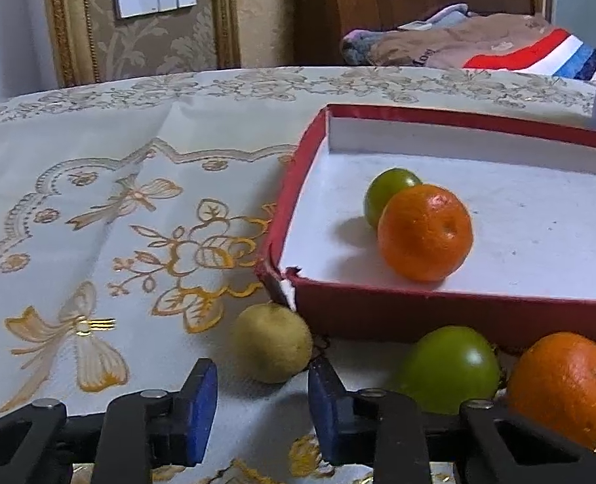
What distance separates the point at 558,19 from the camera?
9.625ft

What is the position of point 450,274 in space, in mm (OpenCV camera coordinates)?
(74, 15, 229)

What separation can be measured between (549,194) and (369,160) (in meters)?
0.127

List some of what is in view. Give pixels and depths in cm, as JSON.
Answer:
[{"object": "embroidered cream cloth", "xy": [4, 224], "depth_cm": 27.3}]

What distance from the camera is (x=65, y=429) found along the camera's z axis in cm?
8.6

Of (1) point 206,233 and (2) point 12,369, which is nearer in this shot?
(2) point 12,369

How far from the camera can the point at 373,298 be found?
173 millimetres

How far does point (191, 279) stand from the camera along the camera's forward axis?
228 millimetres

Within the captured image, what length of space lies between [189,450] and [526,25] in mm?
1891

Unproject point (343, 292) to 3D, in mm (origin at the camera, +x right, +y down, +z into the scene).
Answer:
(16, 18, 172)

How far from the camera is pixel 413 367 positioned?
0.155 meters

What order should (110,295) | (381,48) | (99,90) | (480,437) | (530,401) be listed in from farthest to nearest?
1. (381,48)
2. (99,90)
3. (110,295)
4. (530,401)
5. (480,437)

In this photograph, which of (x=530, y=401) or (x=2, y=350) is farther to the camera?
(x=2, y=350)

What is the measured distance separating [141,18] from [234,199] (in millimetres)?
693

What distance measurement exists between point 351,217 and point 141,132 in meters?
0.215

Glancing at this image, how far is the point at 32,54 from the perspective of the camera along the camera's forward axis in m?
0.757

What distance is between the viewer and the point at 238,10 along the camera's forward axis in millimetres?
1013

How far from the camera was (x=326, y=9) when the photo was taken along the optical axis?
42.78 inches
